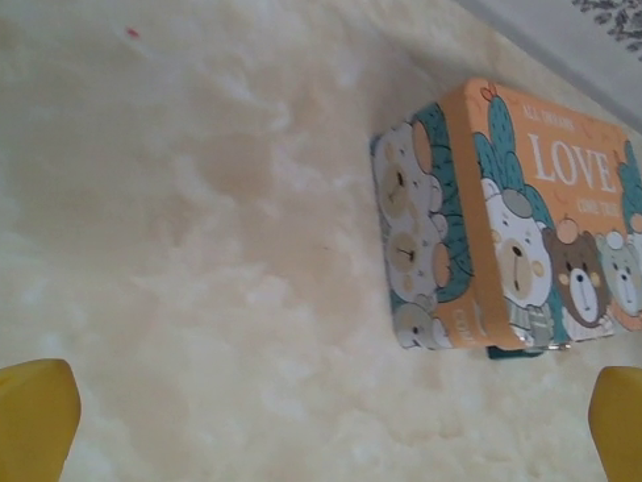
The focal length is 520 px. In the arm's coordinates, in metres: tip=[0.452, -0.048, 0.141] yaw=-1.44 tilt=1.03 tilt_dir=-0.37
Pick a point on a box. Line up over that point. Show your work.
Box: at (520, 240)
Going straight down, the gripper lands at: (113, 402)
Offset right in the picture ≈ 0.144 m
Offset up in the picture ≈ 0.071 m
Picture right, in the arm's axes = (cos(yaw), sin(yaw)) = (cos(-1.44), sin(-1.44)) = (0.130, -0.991)
Picture up, in the arm's axes = (-sin(yaw), cos(yaw)) = (0.991, 0.130)
Move = offset right × picture right + offset up × picture up = 0.144 × (0.130, -0.991) + 0.071 × (0.991, 0.130) = (0.089, -0.133) m
New position = tip + move = (0.452, -0.048) + (0.089, -0.133) = (0.541, -0.181) m
Length of the move = √(0.089² + (-0.133)²) = 0.160 m
Already lined up (within 0.02 m)? 0.160 ≥ 0.02, so no
